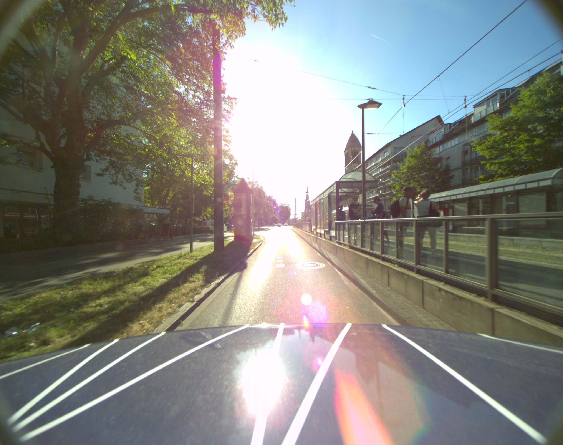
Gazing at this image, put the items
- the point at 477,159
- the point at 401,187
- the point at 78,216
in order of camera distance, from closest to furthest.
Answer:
1. the point at 78,216
2. the point at 477,159
3. the point at 401,187

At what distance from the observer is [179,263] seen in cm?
741

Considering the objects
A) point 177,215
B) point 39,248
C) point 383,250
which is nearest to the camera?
point 383,250

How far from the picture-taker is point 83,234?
8.76 m

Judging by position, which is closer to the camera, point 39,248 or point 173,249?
point 39,248

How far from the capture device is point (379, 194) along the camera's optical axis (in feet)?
159

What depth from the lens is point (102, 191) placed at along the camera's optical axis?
1714cm

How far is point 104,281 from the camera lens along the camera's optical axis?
198 inches

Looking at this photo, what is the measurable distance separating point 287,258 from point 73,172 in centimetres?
1011

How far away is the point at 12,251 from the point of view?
257 inches

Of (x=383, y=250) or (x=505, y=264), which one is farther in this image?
(x=505, y=264)

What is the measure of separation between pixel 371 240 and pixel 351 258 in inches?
57.5

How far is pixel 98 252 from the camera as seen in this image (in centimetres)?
914

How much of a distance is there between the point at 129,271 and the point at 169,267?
111cm

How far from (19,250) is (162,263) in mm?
4565

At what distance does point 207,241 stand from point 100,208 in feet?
23.9

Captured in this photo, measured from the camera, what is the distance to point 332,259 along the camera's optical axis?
7680 millimetres

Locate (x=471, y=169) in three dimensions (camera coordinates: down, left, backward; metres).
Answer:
(-8.25, -28.04, -29.40)

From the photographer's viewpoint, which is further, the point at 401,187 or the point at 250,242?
the point at 401,187

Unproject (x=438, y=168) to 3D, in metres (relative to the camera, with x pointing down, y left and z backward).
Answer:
(-8.61, -23.80, -30.15)

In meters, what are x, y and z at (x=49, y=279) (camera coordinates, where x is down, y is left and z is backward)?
(1.41, 6.02, -5.11)

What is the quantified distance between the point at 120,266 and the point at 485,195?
58.5 feet

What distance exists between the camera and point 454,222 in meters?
15.1
